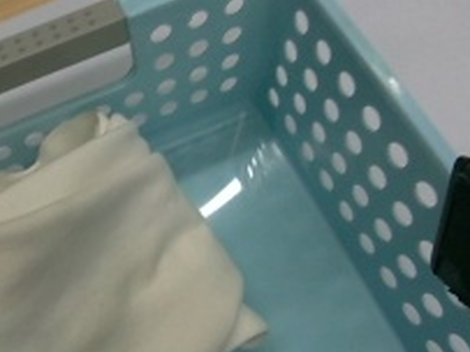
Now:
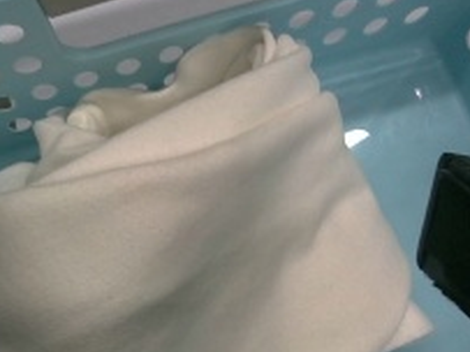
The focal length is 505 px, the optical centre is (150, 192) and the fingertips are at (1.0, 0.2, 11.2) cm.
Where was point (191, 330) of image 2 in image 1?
[49, 351]
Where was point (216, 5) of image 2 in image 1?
[59, 99]
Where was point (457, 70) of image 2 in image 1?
[271, 121]
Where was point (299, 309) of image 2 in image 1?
[147, 325]
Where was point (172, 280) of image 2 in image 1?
[24, 312]
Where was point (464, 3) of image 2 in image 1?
[259, 72]
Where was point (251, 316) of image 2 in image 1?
[108, 337]
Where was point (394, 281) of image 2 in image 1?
[227, 294]
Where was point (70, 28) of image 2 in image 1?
out of view
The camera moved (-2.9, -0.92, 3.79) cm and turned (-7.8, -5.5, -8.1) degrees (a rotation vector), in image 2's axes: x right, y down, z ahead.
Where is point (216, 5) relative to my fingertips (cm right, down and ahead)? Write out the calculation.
In image 1: (59, 99)
Lens distortion: small
With the camera's turn undone = (59, 99) rotated by (7.8, 5.5, 8.1) degrees = (125, 18)
Parallax in x = 125 - 216 = -91 px
Pixels from centre = 125 - 150 = -25 px
Depth = (focal length * move right - pixels from centre * move ahead) / parallax = (505 * (-2.9) - (-25) * 3.79) / (-91) = (-1464.5 - (-94.75)) / (-91) = -1369.75 / (-91) = 15.1 cm
Right of the camera = (x - centre x) * depth / focal length = (216 - 150) * 15.1 / 505 = 2.0 cm
Down from the camera = (y - centre y) * depth / focal length = (5 - 192) * 15.1 / 505 = -5.6 cm
Offset = (right, down, depth) - fingertips = (2.0, -5.6, 15.1) - (1.0, 0.2, 11.2) = (1.0, -5.8, 3.9) cm
Would closing now pinch that exact spot? no
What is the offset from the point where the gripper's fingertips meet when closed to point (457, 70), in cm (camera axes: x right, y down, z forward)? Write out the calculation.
In image 1: (271, 121)
Lens distortion: small
With the camera's turn undone = (271, 121) rotated by (7.8, 5.5, 8.1) degrees = (342, 69)
Parallax in x = 342 - 457 = -115 px
Pixels from centre = 342 - 150 = 192 px
Depth = (focal length * move right - pixels from centre * move ahead) / parallax = (505 * (-2.9) - 192 * 3.79) / (-115) = (-1464.5 - 727.68) / (-115) = -2192.18 / (-115) = 19.1 cm
Right of the camera ~ 11.8 cm
Down from the camera ~ -4.7 cm
Offset = (right, down, depth) - fingertips = (11.8, -4.7, 19.1) - (1.0, 0.2, 11.2) = (10.8, -4.9, 7.9) cm
Would closing now pinch that exact spot? no
